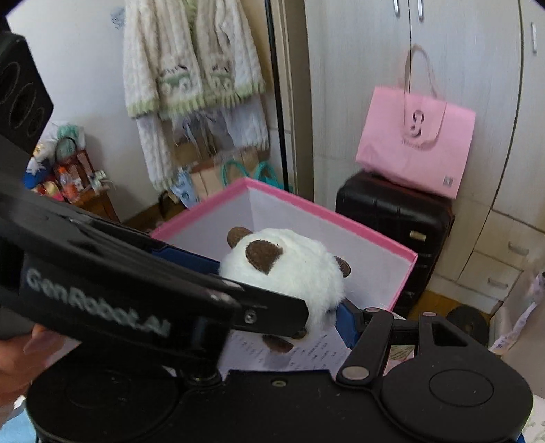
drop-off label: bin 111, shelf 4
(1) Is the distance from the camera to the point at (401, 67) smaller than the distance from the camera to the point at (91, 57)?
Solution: yep
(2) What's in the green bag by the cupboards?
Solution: The bag by the cupboards is pink, not green, and its contents can't be seen.
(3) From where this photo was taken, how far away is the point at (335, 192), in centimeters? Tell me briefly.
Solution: Looks like 102.8 centimetres.
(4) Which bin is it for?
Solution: It's for bin 111.
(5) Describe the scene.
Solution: A black gripper holds a white plush toy with brown patches over an open box with pink edges. Behind it are pale cupboards, a pink bag on a black case, and some light-coloured textiles hanging up. More household items are blurred in the background on the left.
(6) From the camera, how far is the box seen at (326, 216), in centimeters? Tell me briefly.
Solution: Approximately 23.3 centimetres.
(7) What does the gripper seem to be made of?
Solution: Black plastic
